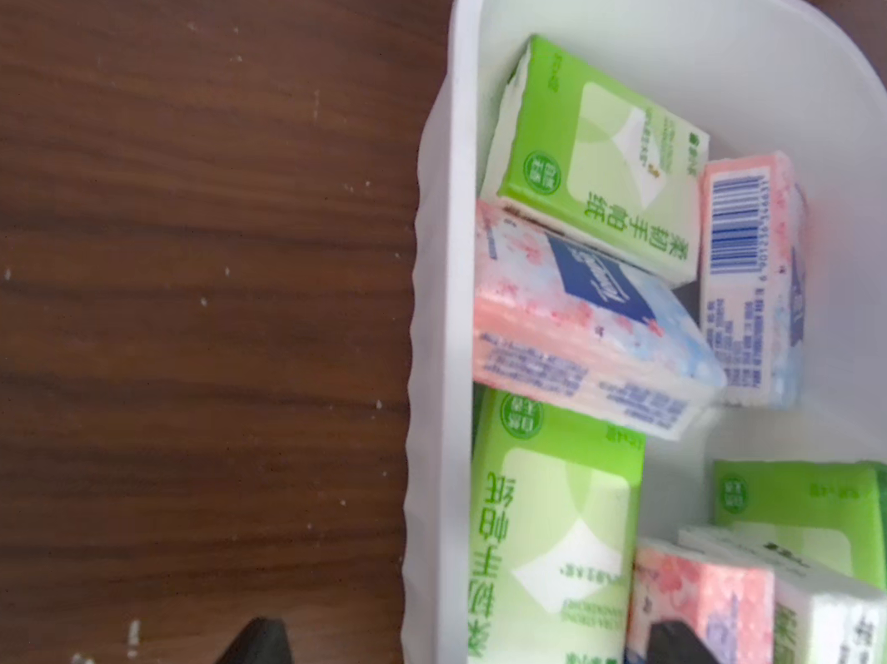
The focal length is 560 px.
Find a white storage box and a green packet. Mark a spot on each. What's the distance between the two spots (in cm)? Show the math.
White storage box: pixel (706, 37), depth ~ 17.8 cm
Green packet: pixel (595, 161), depth ~ 17.6 cm
Gap in the image plane ~ 5.2 cm
Depth gap = 17.8 - 17.6 = 0.2 cm
Distance = sqrt(gap in the image plane**2 + depth gap**2) = sqrt(5.2**2 + 0.2**2) = 5.2 cm
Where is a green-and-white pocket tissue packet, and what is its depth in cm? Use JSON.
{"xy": [556, 470], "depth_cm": 15.2}
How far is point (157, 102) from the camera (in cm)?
15.4
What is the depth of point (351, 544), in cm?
15.6
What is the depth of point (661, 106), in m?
0.20
